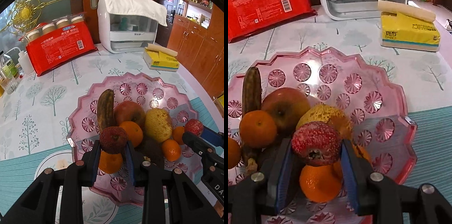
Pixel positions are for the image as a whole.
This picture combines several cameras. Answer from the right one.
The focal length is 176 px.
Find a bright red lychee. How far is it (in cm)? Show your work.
Pixel: (315, 142)
Edges: (291, 141), (340, 146)
Span in pixels = √((340 - 291)² + (146 - 141)²) = 49 px
True span ≈ 3.1 cm
Distance from the camera = focal length · true span / span in pixels = 176 · 3.1 / 49 = 11.1 cm
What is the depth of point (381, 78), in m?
0.21
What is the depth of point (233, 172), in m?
0.19
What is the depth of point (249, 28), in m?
0.48
